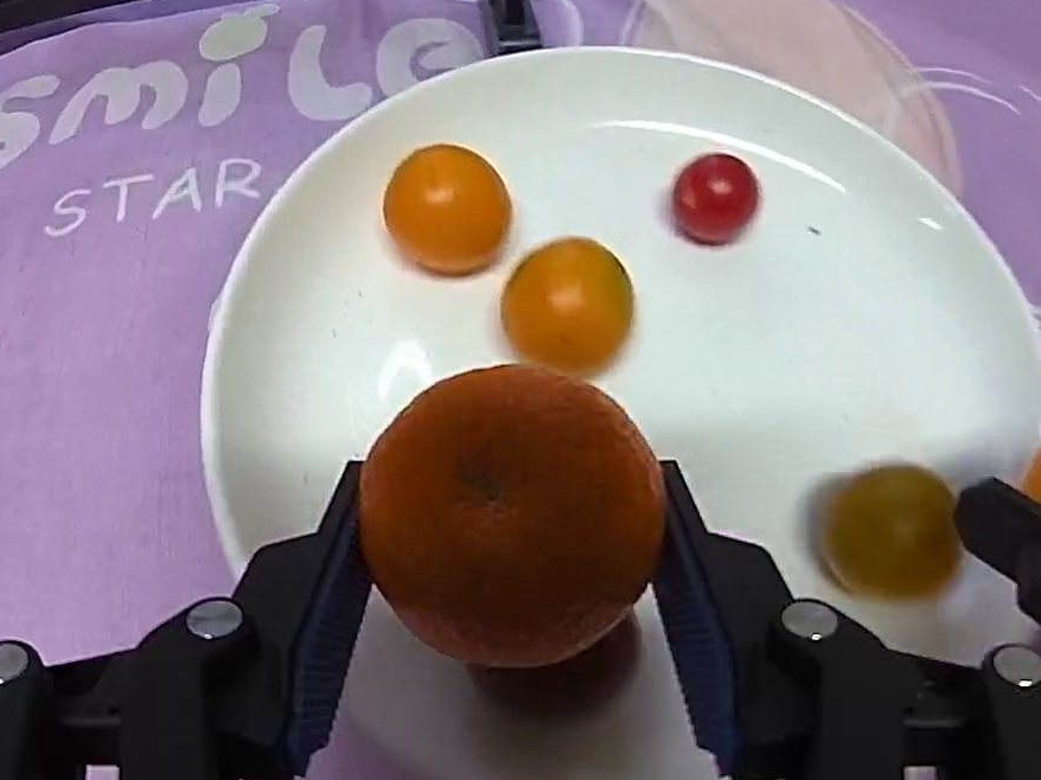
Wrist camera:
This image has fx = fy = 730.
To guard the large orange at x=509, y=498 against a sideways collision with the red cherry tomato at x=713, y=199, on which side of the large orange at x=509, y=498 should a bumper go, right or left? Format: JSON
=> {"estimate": "right"}
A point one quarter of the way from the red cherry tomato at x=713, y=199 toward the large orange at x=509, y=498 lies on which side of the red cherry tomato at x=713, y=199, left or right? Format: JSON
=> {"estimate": "left"}
